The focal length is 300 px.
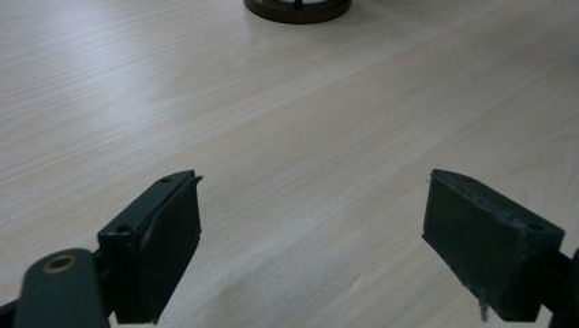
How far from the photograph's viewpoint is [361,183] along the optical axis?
0.158 m

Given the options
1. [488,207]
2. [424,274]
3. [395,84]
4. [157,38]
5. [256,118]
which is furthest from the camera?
[157,38]

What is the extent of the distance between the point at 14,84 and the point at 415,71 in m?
0.285

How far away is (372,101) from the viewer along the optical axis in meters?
0.201

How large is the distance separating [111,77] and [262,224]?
16.1cm

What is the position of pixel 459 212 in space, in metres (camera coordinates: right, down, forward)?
(0.046, 0.013, 0.080)

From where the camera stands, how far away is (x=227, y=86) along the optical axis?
20.6 centimetres

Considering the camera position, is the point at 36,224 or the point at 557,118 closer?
the point at 36,224

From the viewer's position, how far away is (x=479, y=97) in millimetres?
208

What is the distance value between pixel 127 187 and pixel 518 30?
345 mm

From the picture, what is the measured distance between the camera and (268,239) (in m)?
0.136

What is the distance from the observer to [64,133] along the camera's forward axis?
17.4 cm

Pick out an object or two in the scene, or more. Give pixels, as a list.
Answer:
- brown ring (298, 7)

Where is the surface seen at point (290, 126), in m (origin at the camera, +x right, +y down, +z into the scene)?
(0.000, -0.023, 0.184)

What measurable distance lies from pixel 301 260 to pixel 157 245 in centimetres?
7.5

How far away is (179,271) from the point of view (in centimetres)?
8.1

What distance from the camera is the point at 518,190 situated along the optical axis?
158 millimetres

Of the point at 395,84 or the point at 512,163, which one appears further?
the point at 395,84
